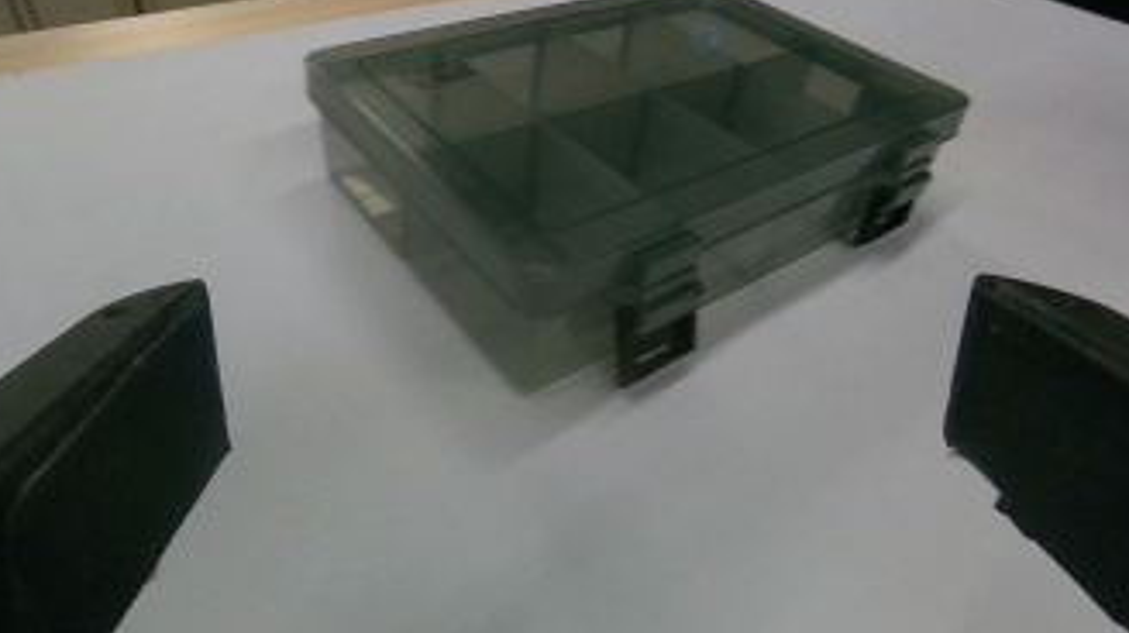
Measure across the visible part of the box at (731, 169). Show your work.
Actual size ≈ 20.0 cm
Endpoints: (381, 233), (953, 129)
Size in the image = √((953 - 381)² + (233 - 129)²) = 581 px
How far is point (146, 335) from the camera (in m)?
0.08
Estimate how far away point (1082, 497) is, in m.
0.07
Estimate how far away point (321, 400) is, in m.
0.19
